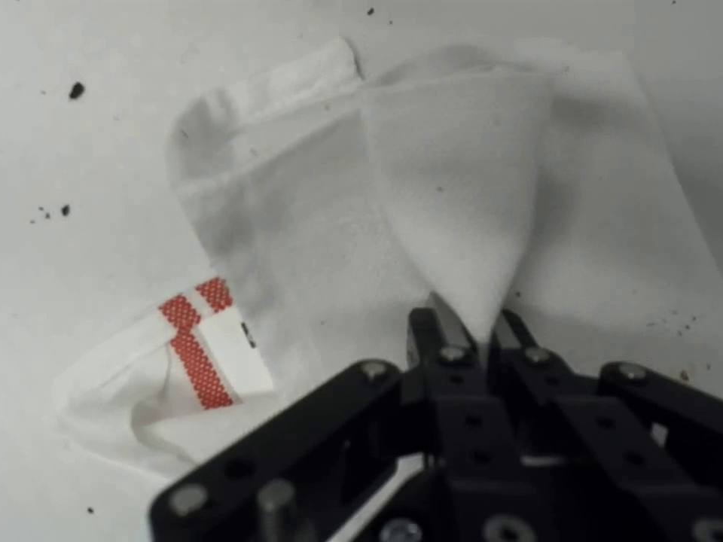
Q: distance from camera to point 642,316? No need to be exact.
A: 18 centimetres.
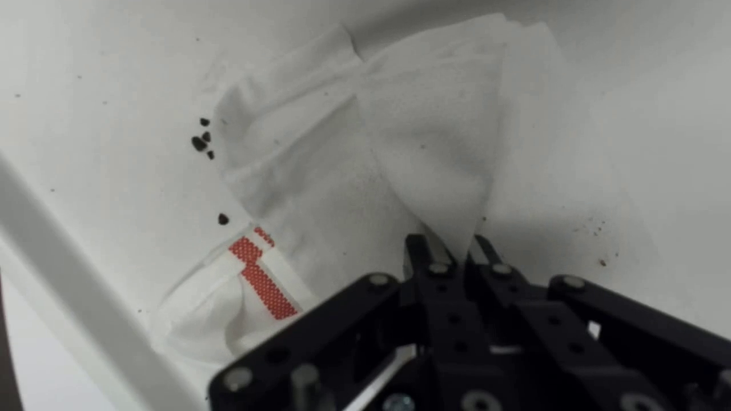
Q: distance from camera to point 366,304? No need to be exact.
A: 11 centimetres.
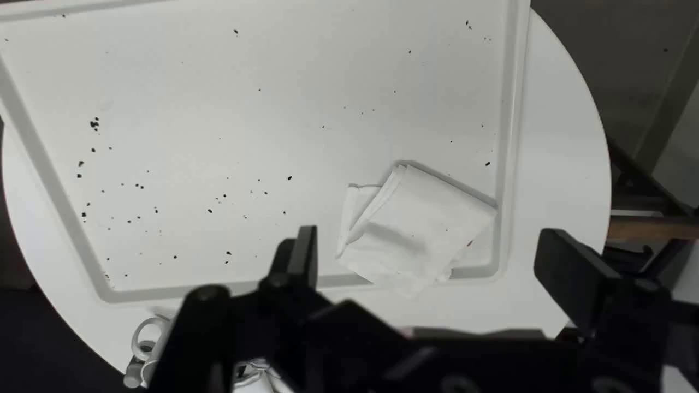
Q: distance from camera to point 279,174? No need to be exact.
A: 56 centimetres.
